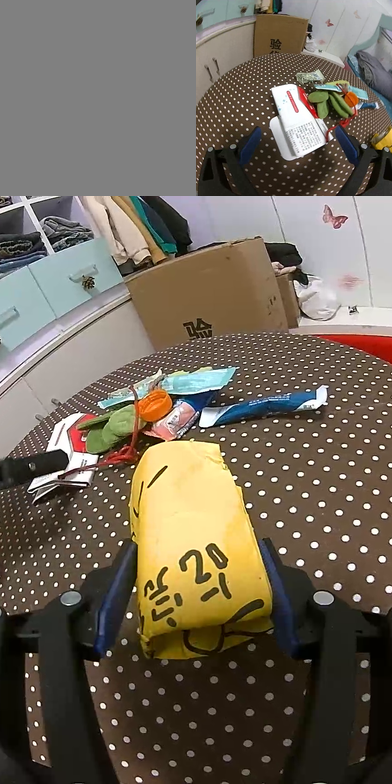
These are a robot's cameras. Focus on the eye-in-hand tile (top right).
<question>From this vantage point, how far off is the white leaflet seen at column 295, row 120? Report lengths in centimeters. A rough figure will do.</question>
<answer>12</answer>
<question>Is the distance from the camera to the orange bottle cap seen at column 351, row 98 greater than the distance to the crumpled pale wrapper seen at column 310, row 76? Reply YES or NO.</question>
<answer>NO</answer>
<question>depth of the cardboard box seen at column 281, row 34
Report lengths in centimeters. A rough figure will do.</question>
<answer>65</answer>
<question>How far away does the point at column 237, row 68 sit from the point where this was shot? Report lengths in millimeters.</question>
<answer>198</answer>
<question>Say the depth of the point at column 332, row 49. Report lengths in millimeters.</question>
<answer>1299</answer>
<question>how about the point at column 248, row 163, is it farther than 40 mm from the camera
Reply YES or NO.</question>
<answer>YES</answer>
